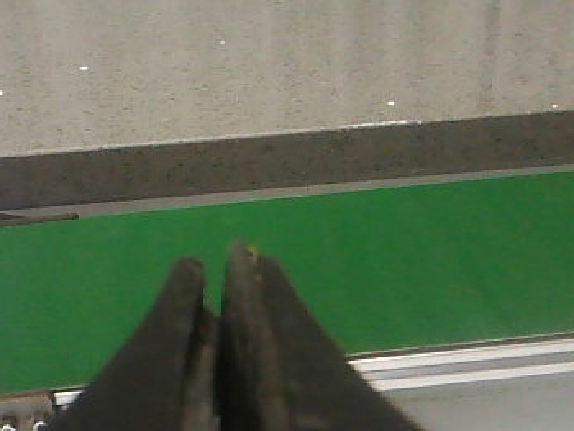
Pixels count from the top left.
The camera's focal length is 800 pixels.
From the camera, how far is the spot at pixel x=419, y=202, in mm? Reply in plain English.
The range from the camera to the spot at pixel x=419, y=202 is 508 mm.
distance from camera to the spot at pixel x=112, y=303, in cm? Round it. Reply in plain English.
The distance between the lens and the spot at pixel x=112, y=303 is 43 cm.
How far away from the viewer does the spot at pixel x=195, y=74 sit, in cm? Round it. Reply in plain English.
In camera coordinates, the spot at pixel x=195, y=74 has a depth of 65 cm.
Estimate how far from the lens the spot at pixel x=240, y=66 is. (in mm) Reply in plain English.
Looking through the camera, the spot at pixel x=240, y=66 is about 660 mm away.
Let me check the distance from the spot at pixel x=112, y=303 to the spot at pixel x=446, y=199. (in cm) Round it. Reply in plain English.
The direct distance between the spot at pixel x=112, y=303 and the spot at pixel x=446, y=199 works out to 22 cm.
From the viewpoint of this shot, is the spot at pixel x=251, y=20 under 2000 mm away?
Yes
